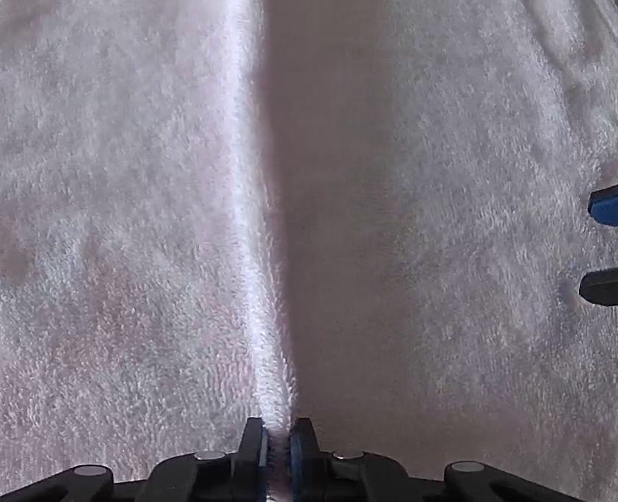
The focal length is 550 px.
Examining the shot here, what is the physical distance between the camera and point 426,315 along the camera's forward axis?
0.198 m

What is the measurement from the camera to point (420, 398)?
0.611 ft

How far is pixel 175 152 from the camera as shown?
0.648ft

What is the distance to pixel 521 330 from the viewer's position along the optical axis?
20.4 cm

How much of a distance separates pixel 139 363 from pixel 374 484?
101 millimetres

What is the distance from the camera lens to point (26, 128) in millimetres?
189

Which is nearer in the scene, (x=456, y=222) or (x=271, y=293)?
(x=271, y=293)

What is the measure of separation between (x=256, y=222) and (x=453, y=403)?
0.096 meters

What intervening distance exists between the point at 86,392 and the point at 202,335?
4.3cm

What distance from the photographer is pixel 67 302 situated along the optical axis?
168 mm

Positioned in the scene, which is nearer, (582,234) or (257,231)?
(257,231)

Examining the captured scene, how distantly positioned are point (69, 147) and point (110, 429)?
105 millimetres

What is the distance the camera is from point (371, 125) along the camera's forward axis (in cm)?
22.2

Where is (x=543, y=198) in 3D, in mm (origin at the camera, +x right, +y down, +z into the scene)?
(105, -25, 228)

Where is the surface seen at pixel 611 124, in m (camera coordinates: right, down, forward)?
(0.163, -0.071, 0.258)

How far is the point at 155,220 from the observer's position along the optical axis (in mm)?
186

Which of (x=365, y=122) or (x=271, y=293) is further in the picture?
(x=365, y=122)

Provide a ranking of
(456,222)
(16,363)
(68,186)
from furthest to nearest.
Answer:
1. (456,222)
2. (68,186)
3. (16,363)

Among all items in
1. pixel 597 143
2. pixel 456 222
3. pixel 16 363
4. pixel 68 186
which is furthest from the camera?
pixel 597 143

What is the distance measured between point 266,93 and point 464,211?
9.3 centimetres

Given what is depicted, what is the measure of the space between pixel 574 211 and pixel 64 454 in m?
0.230

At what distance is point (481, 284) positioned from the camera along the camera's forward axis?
20.7 centimetres

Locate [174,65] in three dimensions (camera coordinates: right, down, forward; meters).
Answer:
(-0.055, -0.078, 0.213)
